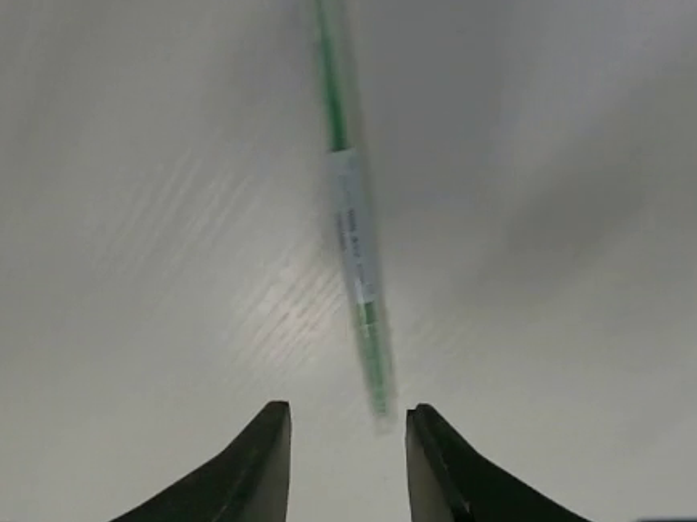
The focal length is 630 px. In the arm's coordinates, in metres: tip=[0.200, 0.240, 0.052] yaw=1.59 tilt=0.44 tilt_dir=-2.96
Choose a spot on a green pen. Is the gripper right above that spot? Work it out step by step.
Green pen: at (355, 230)
Where the gripper would land: (363, 312)
Gap right in the image ≈ -0.002 m
Gap up in the image ≈ 0.028 m
Image right, in the arm's axes = (cos(yaw), sin(yaw)) = (cos(1.59), sin(1.59)) = (-0.019, 1.000)
Image up, in the arm's axes = (-sin(yaw), cos(yaw)) = (-1.000, -0.019)
Move = gap right × image right + gap up × image up = -0.002 × (-0.019, 1.000) + 0.028 × (-1.000, -0.019) = (-0.028, -0.003) m
Target = tip + move = (0.200, 0.240) + (-0.028, -0.003) = (0.172, 0.237) m
Distance to move = √((-0.028)² + (-0.003)²) = 0.028 m
Lined up (within 0.02 m)? 0.028 ≥ 0.02, so no
